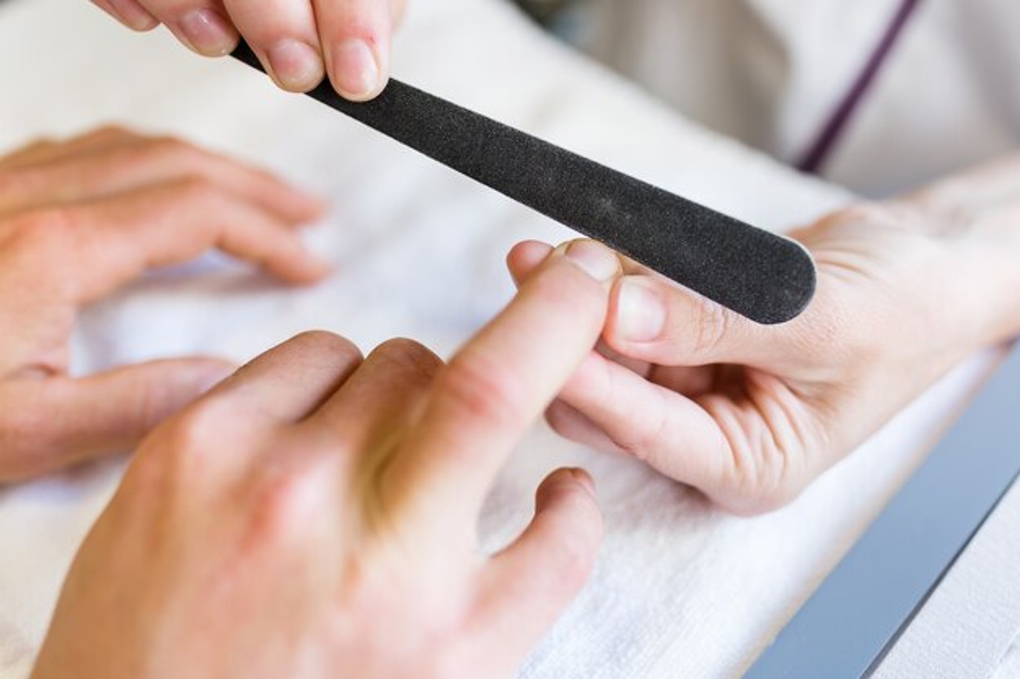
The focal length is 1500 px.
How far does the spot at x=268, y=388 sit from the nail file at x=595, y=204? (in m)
0.081 meters
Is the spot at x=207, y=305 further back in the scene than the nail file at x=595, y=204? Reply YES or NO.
YES
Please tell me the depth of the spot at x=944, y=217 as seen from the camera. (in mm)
429 millimeters
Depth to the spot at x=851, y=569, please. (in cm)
36.5 centimeters
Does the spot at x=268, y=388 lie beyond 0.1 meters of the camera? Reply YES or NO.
YES
